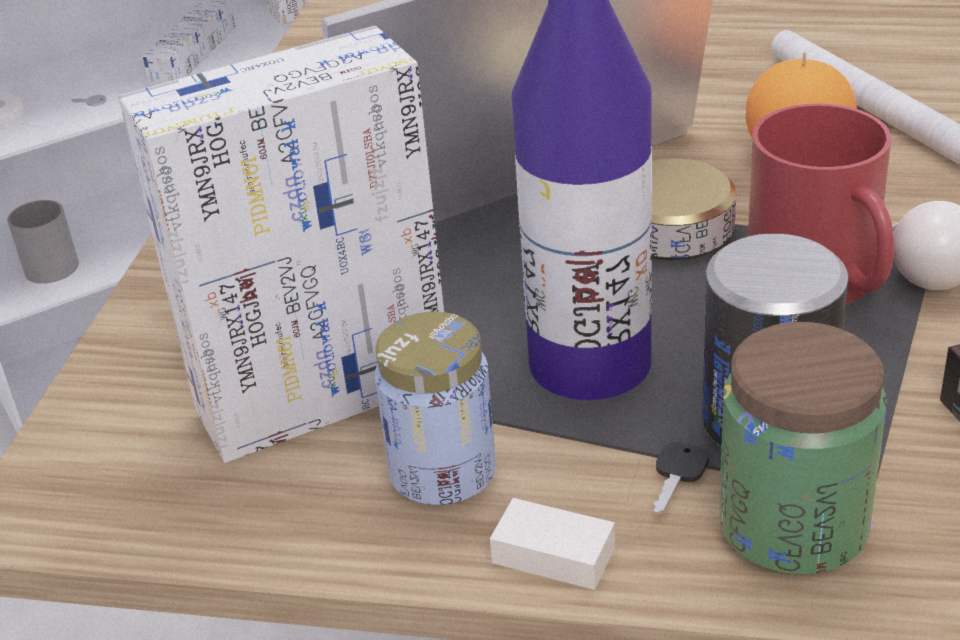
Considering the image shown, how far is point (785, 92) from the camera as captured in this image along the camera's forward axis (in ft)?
3.285

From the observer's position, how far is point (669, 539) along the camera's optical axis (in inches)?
29.33

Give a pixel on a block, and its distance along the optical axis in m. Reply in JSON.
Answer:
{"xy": [553, 543], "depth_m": 0.723}

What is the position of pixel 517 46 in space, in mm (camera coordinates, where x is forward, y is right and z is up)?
(941, 25, 184)

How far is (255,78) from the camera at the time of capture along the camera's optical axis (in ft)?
2.404

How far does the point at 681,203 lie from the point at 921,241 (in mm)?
160

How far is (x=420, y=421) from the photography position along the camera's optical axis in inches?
28.96

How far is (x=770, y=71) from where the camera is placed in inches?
40.26

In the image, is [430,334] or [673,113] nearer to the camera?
[430,334]

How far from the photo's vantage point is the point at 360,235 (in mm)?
776

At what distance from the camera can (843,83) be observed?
3.311ft

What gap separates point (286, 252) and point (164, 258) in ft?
0.223

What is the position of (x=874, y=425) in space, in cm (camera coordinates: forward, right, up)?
(66.6, 18.8, -5.0)

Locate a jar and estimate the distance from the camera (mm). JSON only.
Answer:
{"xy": [435, 407], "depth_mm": 729}

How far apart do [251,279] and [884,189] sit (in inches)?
15.60

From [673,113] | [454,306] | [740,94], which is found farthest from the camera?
[740,94]

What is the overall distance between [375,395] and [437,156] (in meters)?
0.207

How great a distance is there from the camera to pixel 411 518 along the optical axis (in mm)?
772

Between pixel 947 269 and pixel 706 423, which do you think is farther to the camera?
pixel 947 269
